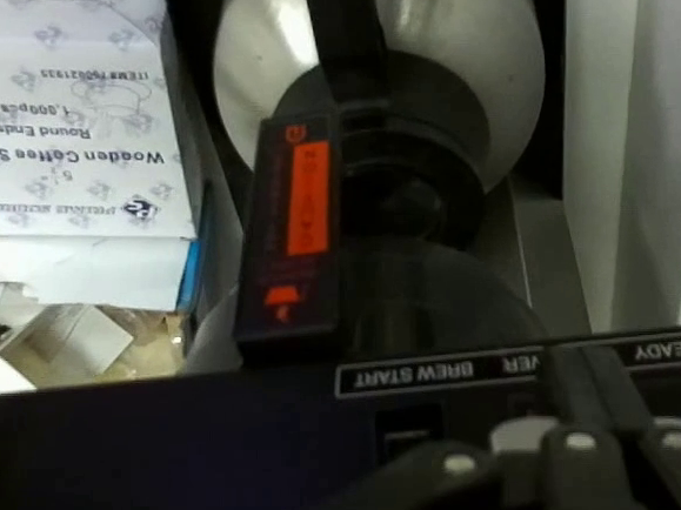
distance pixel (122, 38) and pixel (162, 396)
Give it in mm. 303 mm.
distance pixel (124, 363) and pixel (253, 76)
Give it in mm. 360 mm.
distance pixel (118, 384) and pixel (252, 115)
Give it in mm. 232 mm.
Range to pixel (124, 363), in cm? 69.8 cm.
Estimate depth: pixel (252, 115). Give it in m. 0.416 m.
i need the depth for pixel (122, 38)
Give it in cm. 45.9 cm.
